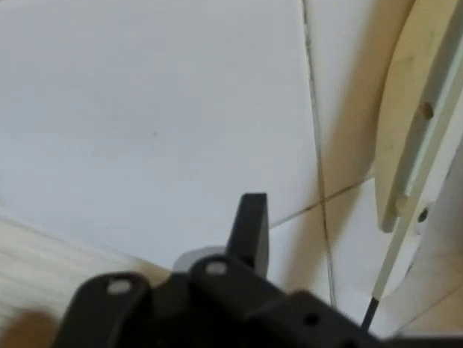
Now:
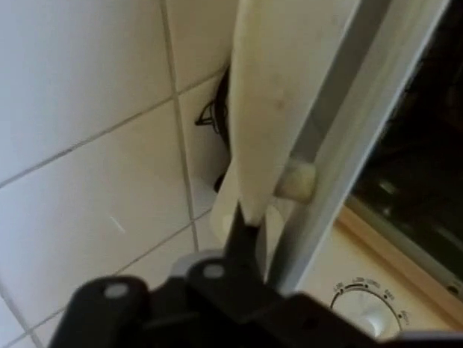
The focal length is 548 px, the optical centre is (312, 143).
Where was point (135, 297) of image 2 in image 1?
on the gripper
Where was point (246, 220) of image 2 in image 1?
on the gripper
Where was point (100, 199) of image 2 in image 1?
out of view
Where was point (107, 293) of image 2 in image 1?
on the gripper
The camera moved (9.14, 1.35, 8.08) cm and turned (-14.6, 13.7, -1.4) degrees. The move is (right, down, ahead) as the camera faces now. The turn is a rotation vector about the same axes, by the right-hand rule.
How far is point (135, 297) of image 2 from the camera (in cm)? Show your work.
In image 1: it moves with the camera, so can't triangulate
Estimated depth ~ 10.5 cm
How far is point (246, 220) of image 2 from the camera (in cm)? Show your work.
In image 1: it moves with the camera, so can't triangulate
Estimated depth ~ 13.7 cm
